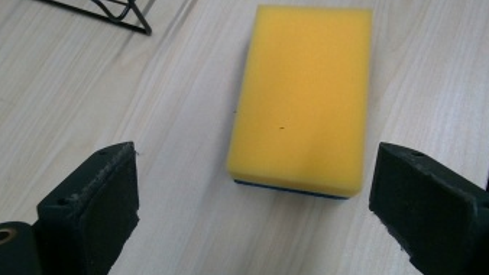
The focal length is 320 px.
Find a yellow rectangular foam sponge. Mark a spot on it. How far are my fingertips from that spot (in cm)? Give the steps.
Where the fingertips would meet: pixel (254, 161), depth ≈ 11.4 cm
Yellow rectangular foam sponge: pixel (298, 135), depth ≈ 16.6 cm
Ahead = object depth − fingertip depth = 16.6 − 11.4 = 5.2 cm
Right of the fingertips ≈ 2.8 cm
Down from the fingertips ≈ -1.0 cm
Total distance = √(ahead² + right² + down²) = √(5.2² + 2.8² + (-1.0)²) = 6.0 cm
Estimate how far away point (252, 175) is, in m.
0.17
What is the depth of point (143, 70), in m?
0.24
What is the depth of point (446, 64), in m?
0.20
